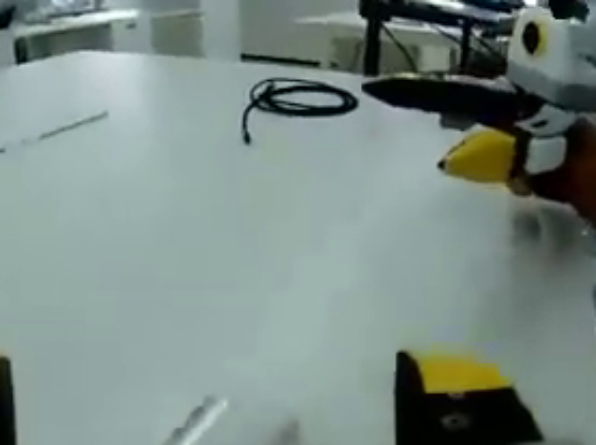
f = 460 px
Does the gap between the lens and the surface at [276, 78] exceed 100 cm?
no
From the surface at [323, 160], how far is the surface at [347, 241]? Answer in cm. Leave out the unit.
12.2
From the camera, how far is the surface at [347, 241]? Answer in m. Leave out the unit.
0.293
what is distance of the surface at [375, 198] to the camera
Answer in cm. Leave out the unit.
34.4
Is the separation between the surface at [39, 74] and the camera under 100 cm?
yes
